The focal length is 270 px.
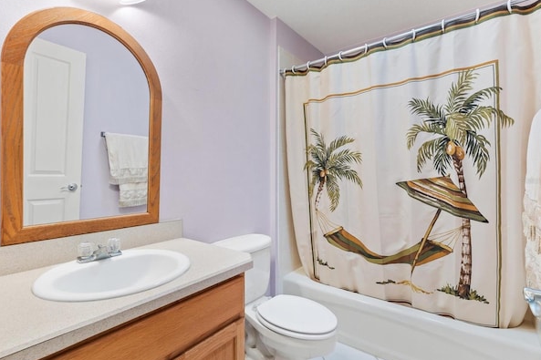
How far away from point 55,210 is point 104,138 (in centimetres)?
35

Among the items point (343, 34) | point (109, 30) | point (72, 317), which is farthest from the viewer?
point (343, 34)

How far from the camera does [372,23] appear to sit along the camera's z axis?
2101 mm

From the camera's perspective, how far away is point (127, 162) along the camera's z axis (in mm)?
1208

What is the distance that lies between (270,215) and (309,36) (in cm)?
155

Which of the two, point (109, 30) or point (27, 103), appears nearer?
point (27, 103)

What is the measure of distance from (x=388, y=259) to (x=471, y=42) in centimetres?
132

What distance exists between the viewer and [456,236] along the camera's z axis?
1.53 metres

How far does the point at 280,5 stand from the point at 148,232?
5.62ft

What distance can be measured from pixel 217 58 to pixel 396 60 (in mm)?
1115

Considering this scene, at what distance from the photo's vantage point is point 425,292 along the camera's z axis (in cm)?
163

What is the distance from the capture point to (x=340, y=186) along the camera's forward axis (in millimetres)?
1907

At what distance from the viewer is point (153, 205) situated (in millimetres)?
1278

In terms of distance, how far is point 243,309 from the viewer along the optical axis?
3.49 feet

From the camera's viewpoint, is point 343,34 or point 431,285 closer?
point 431,285

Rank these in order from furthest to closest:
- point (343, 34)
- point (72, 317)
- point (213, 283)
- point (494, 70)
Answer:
1. point (343, 34)
2. point (494, 70)
3. point (213, 283)
4. point (72, 317)

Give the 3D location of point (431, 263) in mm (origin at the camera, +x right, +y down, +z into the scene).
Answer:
(953, 500, 1613)

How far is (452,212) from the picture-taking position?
60.7 inches

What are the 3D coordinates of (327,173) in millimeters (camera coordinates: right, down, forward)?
(418, -47, 1959)

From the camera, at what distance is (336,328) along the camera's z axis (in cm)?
131

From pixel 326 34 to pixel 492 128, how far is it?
144cm

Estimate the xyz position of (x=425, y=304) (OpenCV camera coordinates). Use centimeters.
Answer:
(93, 75, 162)

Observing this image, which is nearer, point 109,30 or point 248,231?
point 109,30
